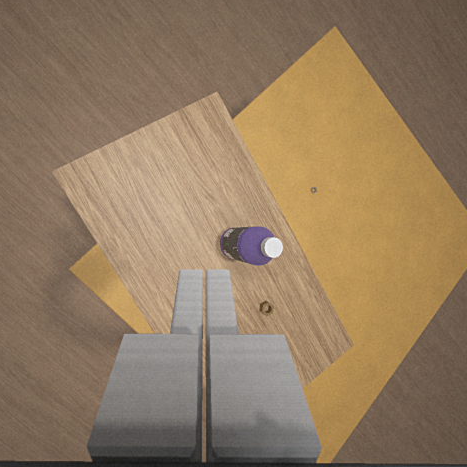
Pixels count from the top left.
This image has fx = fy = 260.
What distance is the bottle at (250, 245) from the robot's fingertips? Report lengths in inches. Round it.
13 inches
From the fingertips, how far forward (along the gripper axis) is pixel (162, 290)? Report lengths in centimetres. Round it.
32 centimetres
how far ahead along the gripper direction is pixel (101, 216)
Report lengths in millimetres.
364 millimetres
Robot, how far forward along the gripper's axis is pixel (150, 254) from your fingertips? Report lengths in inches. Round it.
14 inches
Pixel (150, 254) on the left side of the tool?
yes
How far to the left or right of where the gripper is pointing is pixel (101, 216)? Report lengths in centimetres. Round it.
19 centimetres to the left
